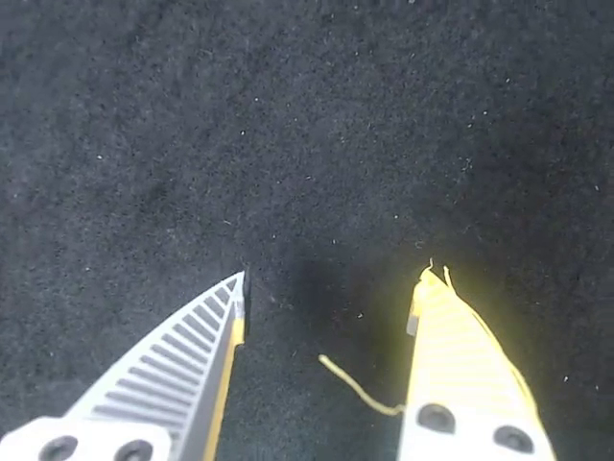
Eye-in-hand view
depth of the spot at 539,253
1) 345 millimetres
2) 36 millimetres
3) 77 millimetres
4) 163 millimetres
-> 4
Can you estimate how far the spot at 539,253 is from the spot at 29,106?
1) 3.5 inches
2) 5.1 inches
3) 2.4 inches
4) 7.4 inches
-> 4
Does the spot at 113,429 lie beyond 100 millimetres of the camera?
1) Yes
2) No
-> 2
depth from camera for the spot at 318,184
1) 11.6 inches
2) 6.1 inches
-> 2
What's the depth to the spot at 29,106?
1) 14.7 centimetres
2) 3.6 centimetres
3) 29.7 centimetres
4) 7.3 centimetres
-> 1
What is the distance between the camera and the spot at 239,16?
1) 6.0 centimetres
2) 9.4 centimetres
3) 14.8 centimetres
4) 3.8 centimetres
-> 3
